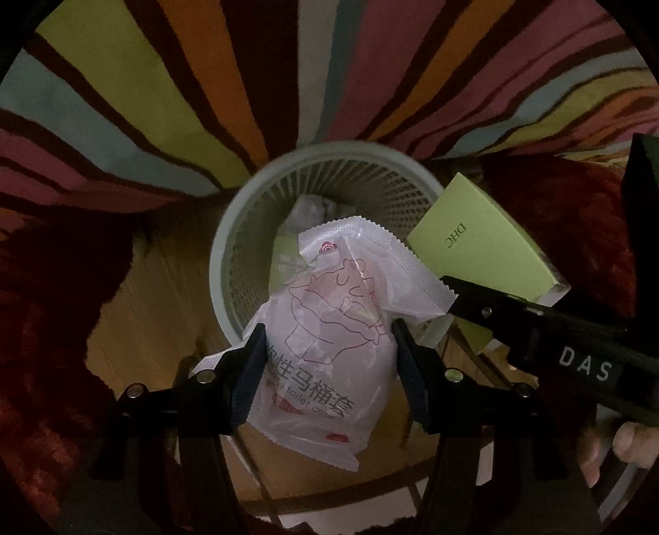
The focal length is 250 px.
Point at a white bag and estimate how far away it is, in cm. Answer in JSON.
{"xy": [321, 396], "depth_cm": 9.3}
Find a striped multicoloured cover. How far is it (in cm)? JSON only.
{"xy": [328, 66], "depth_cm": 7.8}
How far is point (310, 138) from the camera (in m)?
0.157
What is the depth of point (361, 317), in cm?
10.2
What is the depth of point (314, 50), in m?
0.068
